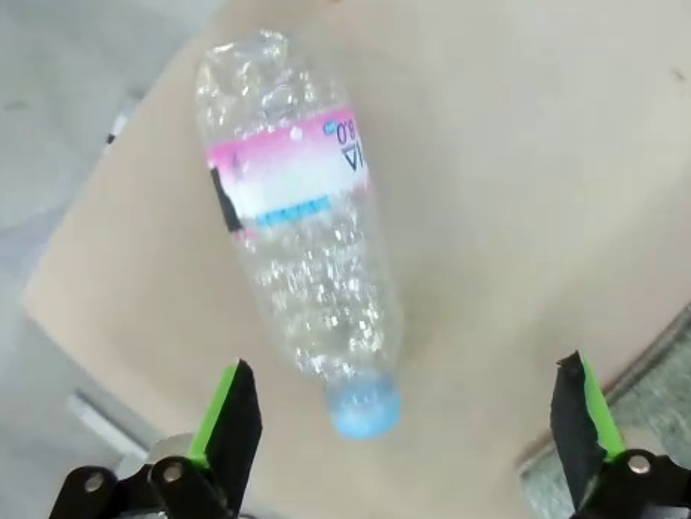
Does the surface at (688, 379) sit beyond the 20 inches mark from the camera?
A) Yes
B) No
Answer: B)
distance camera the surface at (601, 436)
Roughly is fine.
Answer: 4 inches.
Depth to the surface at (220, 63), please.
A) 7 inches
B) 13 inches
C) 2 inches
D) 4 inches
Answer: A)
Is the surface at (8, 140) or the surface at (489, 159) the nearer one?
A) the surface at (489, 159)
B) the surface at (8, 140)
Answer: A)
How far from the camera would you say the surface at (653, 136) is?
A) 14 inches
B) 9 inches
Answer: B)
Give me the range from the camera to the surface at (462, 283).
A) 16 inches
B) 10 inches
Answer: B)
